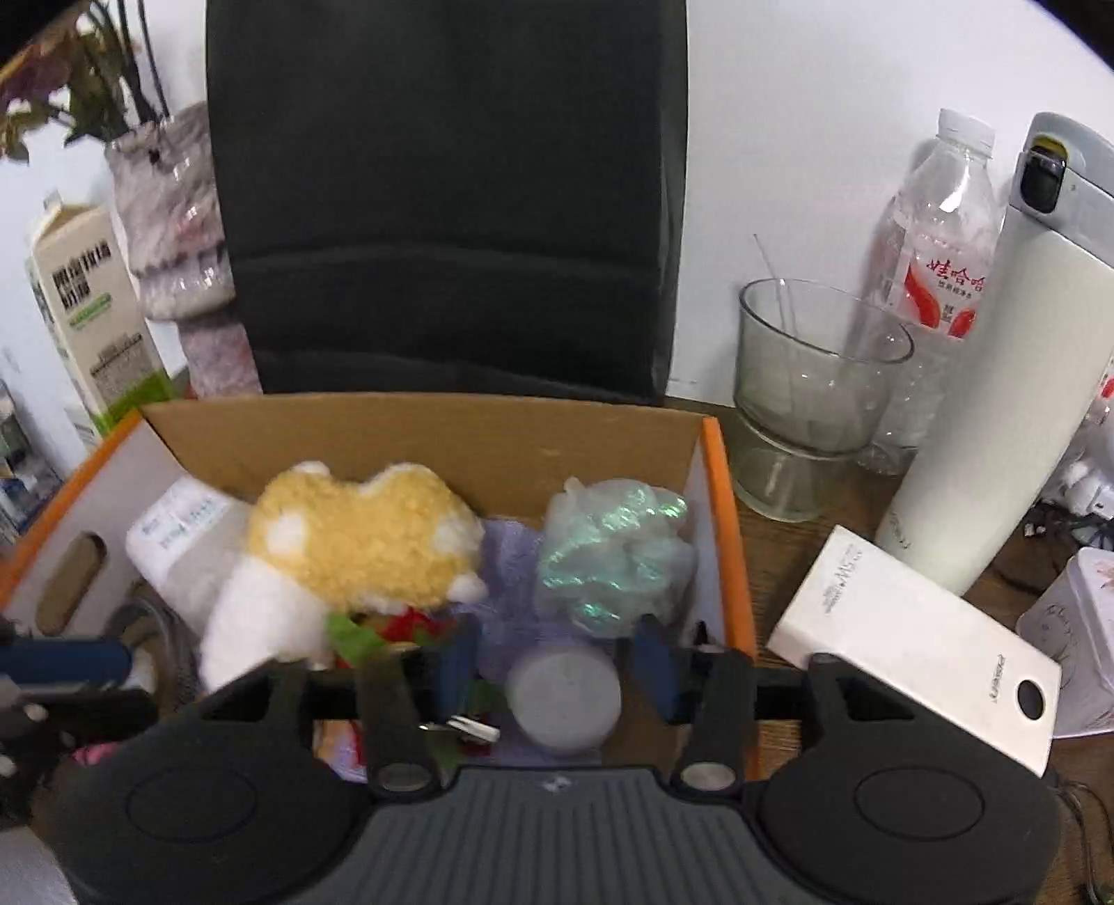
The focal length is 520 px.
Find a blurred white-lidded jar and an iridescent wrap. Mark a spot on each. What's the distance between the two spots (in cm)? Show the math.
Blurred white-lidded jar: at (563, 699), depth ≈ 18.0 cm
Iridescent wrap: at (611, 551), depth ≈ 17.5 cm
Offset in the image plane ≈ 5.8 cm
Depth offset = 18.0 - 17.5 = 0.5 cm
Distance = √(offset in the image plane² + depth offset²) = √(5.8² + 0.5²) = 5.8 cm
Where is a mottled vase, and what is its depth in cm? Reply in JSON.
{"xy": [175, 209], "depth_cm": 21.7}
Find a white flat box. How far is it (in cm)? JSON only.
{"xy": [912, 642], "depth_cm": 17.1}
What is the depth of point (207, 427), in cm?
23.8
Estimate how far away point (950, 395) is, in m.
0.169
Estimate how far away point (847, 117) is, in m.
0.188
